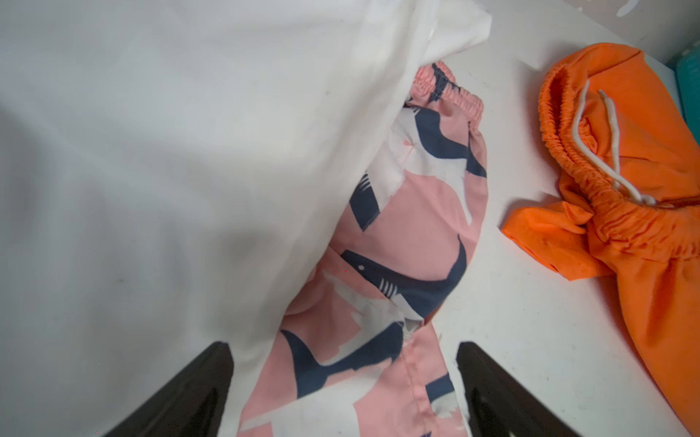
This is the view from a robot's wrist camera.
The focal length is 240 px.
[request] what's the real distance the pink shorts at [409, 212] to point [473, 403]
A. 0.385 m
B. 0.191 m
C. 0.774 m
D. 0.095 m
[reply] D.
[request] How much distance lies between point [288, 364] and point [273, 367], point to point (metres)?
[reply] 0.009 m.
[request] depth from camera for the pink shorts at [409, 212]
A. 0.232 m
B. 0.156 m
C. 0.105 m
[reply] B.
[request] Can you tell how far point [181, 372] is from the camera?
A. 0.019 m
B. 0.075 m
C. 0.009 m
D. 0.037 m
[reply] B.
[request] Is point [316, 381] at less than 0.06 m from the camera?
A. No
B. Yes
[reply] A.
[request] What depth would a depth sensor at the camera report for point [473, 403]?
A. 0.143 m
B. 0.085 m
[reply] B.
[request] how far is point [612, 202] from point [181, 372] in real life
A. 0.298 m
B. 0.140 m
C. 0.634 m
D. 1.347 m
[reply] A.
